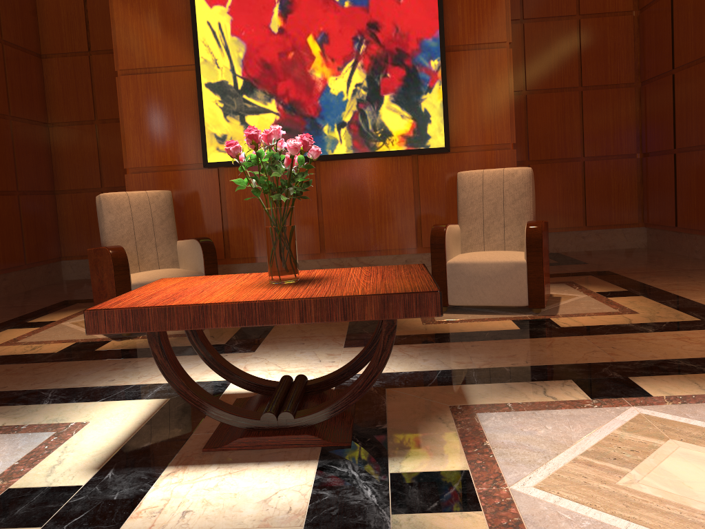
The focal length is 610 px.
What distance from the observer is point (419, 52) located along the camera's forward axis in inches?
189

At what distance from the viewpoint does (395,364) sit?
9.90 ft

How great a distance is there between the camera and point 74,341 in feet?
13.1

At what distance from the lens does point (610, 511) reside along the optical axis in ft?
5.18

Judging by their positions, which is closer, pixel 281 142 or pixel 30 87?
pixel 281 142

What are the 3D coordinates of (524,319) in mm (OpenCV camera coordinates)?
(1077, 498, 3809)

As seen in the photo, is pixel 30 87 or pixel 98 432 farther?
pixel 30 87

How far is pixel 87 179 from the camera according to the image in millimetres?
7295

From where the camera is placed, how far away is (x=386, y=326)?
210 cm

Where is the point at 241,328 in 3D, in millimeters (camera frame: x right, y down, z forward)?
(-739, 589, 4080)

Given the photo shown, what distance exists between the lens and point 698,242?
5963 millimetres

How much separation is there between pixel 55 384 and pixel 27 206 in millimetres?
4388

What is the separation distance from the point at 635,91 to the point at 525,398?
566cm

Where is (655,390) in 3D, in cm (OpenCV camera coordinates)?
(121, 60, 244)

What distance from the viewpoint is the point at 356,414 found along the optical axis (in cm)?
238

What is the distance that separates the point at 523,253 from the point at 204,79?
2829 millimetres

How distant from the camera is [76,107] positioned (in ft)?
23.7

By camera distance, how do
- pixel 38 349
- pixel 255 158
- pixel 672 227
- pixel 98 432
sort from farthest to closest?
pixel 672 227 > pixel 38 349 > pixel 98 432 > pixel 255 158

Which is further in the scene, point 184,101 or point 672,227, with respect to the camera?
point 672,227

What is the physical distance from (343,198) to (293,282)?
8.96 feet

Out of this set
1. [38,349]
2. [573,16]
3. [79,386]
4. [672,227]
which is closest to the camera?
[79,386]

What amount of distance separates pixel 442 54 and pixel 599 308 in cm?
226

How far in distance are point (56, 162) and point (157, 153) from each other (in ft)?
9.76
